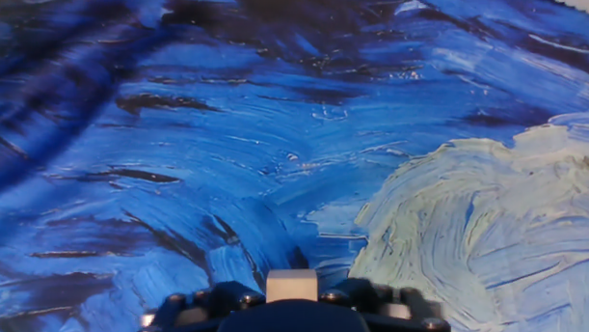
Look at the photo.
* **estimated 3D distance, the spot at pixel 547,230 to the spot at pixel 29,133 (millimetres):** 342
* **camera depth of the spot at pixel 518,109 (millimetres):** 284
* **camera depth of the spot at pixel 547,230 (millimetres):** 281
